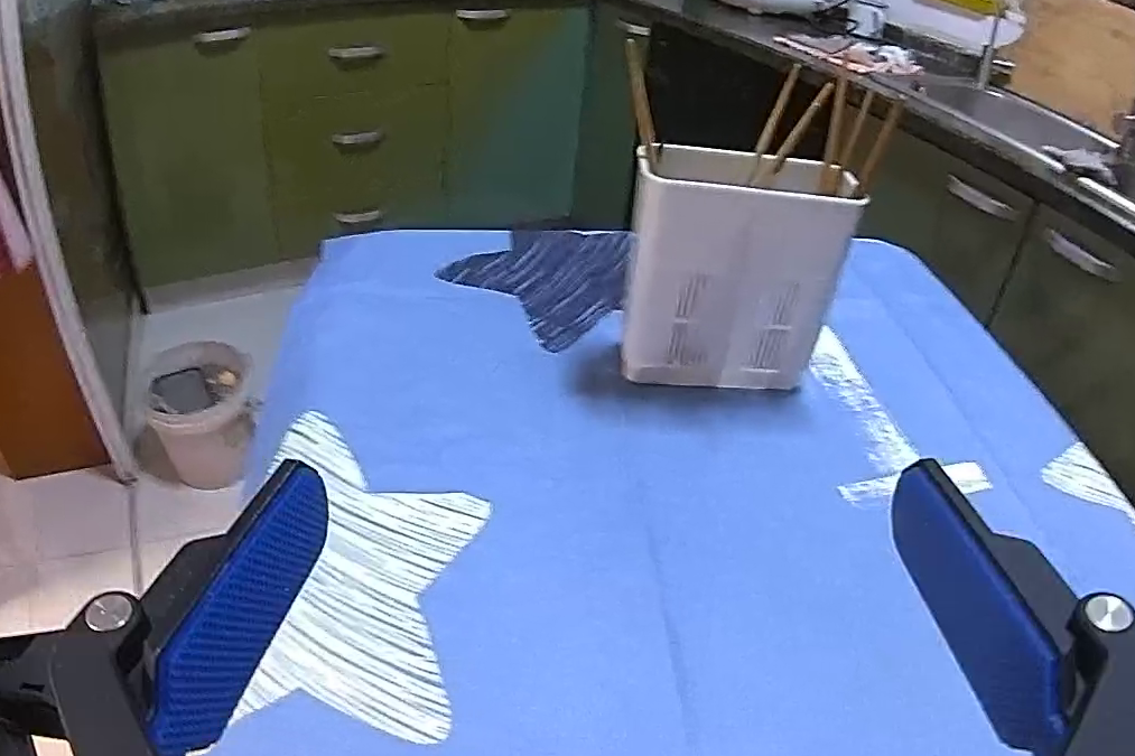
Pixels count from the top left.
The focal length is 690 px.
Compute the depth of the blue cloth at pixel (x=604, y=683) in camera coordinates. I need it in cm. Seen from the camera, the blue cloth at pixel (x=604, y=683) lies at a depth of 28.8 cm.
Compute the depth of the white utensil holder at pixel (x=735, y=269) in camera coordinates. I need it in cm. Seen from the camera, the white utensil holder at pixel (x=735, y=269) lies at a depth of 43.5 cm.
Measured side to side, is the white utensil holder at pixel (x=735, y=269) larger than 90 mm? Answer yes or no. Yes
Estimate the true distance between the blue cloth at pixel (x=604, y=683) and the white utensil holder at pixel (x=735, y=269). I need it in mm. A string stretched from the blue cloth at pixel (x=604, y=683) to the white utensil holder at pixel (x=735, y=269) would measure 261 mm.
